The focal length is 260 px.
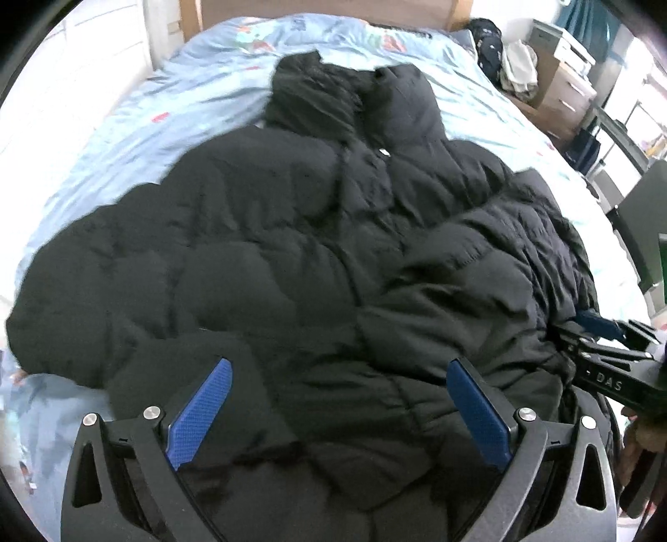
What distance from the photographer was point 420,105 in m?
0.255

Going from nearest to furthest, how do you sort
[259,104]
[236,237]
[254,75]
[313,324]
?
[313,324]
[236,237]
[259,104]
[254,75]

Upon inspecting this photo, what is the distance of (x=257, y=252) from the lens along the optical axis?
0.636 ft

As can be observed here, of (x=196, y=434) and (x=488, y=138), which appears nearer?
(x=196, y=434)

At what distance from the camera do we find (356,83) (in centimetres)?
27.5

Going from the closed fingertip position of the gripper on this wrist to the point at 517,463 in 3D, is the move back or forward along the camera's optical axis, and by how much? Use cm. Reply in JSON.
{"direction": "back", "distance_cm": 9.0}

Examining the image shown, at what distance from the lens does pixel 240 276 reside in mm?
182

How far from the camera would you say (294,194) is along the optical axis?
0.702 feet

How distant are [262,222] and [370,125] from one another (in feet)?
0.584

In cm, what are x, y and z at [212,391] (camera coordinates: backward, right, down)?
(-8.5, -4.8, 4.2)

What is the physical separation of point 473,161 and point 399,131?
0.310ft

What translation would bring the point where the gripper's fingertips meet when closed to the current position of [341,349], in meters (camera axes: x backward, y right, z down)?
(-0.019, 0.004, 0.004)

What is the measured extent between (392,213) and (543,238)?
139mm

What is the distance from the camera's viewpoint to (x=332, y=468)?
0.117 meters

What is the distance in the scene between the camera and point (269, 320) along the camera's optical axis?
169 millimetres

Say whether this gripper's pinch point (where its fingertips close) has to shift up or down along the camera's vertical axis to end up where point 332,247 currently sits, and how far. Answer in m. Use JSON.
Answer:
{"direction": "up", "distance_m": 0.064}

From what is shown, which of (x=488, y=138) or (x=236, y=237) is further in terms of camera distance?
(x=488, y=138)

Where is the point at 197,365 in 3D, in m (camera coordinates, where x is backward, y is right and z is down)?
(-0.138, -0.086, 0.051)

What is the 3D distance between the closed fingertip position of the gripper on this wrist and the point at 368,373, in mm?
28

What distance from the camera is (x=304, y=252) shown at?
0.643 feet

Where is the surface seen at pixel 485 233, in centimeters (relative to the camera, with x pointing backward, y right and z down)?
(-15.7, 10.7, -3.6)

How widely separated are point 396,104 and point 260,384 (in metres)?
0.318

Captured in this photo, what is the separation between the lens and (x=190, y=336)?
0.151 metres

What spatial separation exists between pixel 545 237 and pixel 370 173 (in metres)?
0.167

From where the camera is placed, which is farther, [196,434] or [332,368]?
[332,368]

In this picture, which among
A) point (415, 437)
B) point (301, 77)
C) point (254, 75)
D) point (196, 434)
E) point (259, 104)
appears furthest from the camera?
point (254, 75)

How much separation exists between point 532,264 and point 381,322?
0.125 meters
